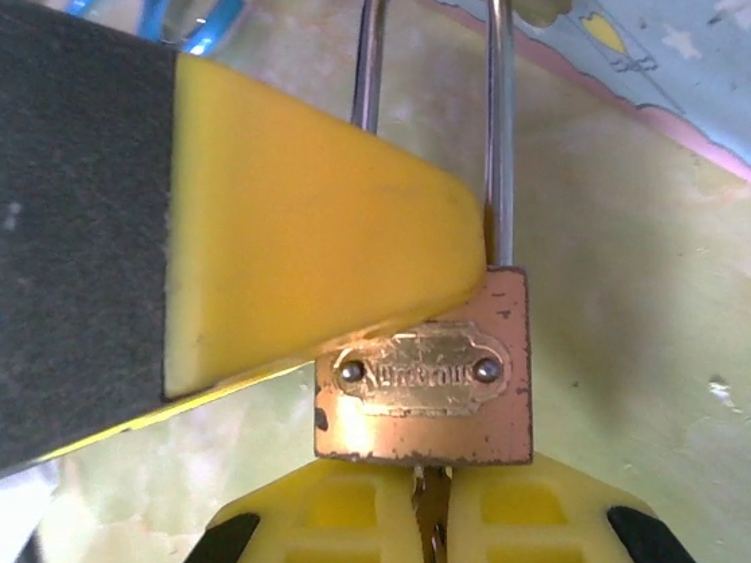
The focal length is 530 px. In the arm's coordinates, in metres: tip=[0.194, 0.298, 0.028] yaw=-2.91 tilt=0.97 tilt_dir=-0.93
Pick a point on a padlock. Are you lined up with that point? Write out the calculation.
Padlock: pixel (421, 380)
Spot straight below the gripper: (433, 452)
Error right in the image ≈ 0.015 m, after correcting for the viewing angle (in raw pixels, the point is left of the landing spot)
Error up in the image ≈ 0.008 m
Image right, in the arm's axes = (cos(yaw), sin(yaw)) = (cos(-2.91), sin(-2.91)) = (-0.973, -0.230)
Image up, in the arm's axes = (-sin(yaw), cos(yaw)) = (0.230, -0.973)
Move = error right * image right + error up * image up = 0.015 * (-0.973, -0.230) + 0.008 * (0.230, -0.973) = (-0.013, -0.011) m
New position = tip + move = (0.194, 0.298) + (-0.013, -0.011) = (0.181, 0.287) m
Length of the move = sqrt((-0.013)^2 + (-0.011)^2) = 0.017 m
Lined up (within 0.02 m)? 0.017 < 0.02, so yes
